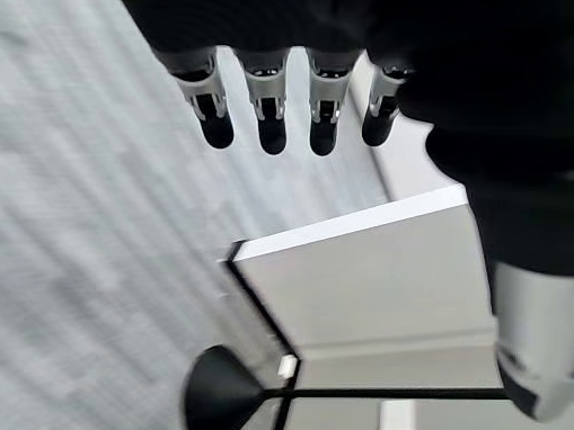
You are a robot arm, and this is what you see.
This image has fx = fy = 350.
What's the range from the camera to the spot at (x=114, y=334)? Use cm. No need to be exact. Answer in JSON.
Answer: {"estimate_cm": 68}
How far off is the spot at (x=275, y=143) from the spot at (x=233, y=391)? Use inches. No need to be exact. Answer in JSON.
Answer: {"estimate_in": 33}
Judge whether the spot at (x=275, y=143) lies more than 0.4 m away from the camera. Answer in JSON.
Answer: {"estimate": false}
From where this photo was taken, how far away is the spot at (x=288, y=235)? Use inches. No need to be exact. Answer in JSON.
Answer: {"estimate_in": 46}
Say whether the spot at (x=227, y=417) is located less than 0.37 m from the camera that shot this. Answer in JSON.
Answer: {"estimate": false}
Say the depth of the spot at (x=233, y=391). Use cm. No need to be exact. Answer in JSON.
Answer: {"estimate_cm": 88}
